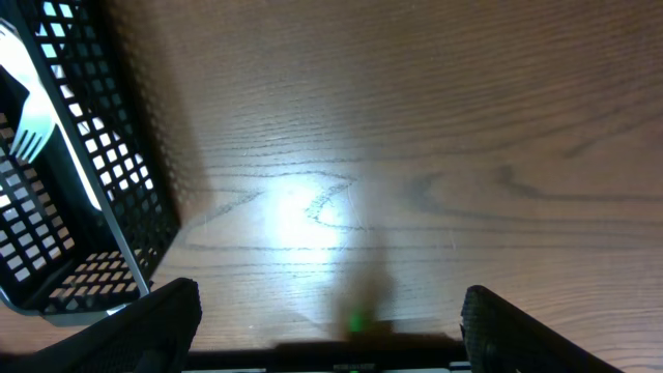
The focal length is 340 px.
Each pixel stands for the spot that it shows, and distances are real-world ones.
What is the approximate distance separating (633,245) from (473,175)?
163mm

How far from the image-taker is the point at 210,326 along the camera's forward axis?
0.386m

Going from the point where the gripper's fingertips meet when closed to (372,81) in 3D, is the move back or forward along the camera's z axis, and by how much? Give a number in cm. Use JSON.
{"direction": "forward", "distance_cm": 16.7}

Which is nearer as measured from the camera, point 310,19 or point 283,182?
point 310,19

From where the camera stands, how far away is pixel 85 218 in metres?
0.324

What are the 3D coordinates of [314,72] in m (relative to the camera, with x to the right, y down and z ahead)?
(-0.011, -0.088, 0.263)

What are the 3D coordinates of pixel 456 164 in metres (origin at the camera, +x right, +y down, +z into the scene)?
(0.108, -0.017, 0.283)

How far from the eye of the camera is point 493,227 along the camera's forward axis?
30.4cm

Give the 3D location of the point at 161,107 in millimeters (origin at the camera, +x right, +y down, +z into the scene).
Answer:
(-143, -66, 285)

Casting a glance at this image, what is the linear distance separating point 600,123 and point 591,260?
131 millimetres

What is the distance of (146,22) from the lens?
258mm

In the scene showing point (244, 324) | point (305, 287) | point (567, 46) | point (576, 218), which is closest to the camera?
point (567, 46)

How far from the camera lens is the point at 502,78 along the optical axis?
9.95 inches

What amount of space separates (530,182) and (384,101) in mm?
144

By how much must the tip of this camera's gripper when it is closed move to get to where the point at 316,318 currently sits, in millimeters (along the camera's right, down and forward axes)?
(-13, 111, 272)

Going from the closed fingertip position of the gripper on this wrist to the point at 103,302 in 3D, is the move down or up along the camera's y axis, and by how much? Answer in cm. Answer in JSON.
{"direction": "down", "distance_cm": 5.9}

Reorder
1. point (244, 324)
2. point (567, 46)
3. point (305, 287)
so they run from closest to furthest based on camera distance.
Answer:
point (567, 46)
point (305, 287)
point (244, 324)

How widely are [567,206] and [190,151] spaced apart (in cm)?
33.5

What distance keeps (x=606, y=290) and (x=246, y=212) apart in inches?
13.94

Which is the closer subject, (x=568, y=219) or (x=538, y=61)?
(x=538, y=61)

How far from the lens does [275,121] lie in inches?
11.09

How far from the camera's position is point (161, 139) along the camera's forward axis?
0.296m

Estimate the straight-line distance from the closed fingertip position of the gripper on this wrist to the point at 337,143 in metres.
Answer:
0.203

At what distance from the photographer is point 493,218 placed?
0.985 ft

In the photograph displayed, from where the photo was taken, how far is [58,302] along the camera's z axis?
281mm

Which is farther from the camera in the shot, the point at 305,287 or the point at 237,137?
the point at 305,287

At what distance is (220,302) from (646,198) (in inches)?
16.32
